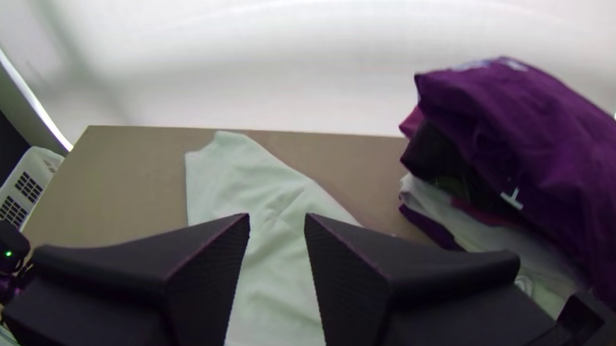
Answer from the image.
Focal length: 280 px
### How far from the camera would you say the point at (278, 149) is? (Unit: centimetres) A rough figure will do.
49cm

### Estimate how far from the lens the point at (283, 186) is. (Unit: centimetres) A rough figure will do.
44cm

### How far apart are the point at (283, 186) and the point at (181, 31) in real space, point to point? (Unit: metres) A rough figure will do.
0.35m

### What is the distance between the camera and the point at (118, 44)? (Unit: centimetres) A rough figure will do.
48cm

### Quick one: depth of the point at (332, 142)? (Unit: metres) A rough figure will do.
0.48m

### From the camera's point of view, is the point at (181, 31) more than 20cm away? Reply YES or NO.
YES

